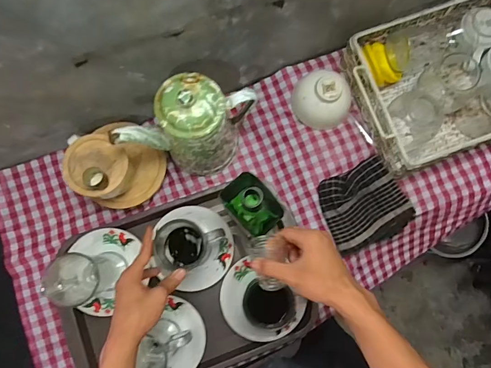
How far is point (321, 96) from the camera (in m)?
0.621
